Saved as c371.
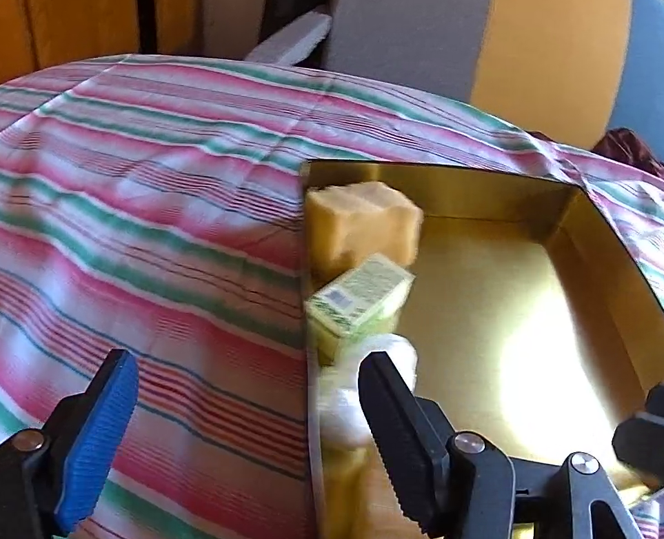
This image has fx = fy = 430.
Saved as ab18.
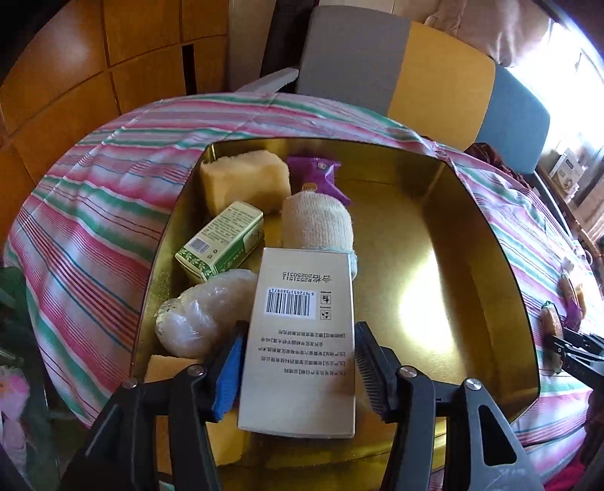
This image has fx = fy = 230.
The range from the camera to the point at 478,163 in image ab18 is 37.9 centimeters.
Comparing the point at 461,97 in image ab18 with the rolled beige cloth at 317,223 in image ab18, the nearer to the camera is the rolled beige cloth at 317,223 in image ab18.
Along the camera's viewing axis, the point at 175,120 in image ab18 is 34.1 centimeters out.
